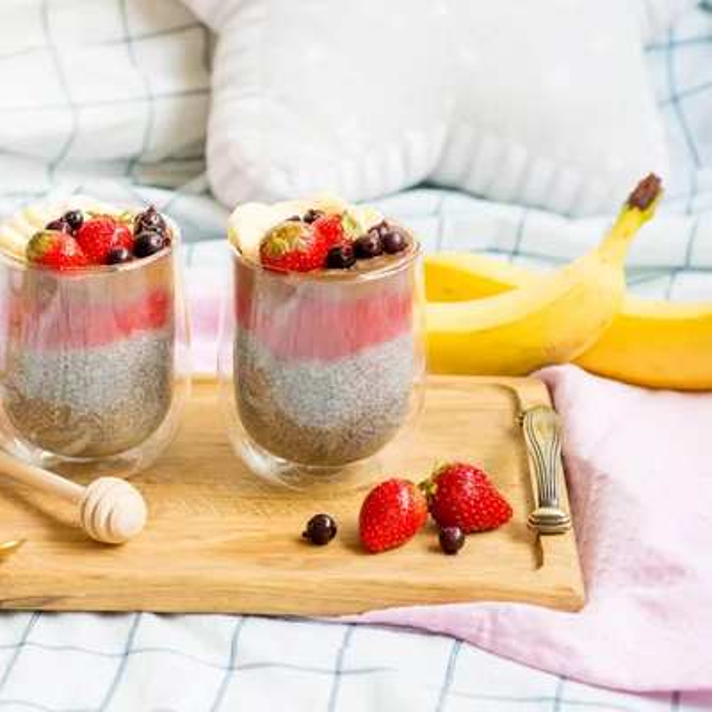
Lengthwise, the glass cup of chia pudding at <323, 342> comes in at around 11 cm.
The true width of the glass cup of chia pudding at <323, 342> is 8 cm.
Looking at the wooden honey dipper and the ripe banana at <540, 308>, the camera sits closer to the wooden honey dipper.
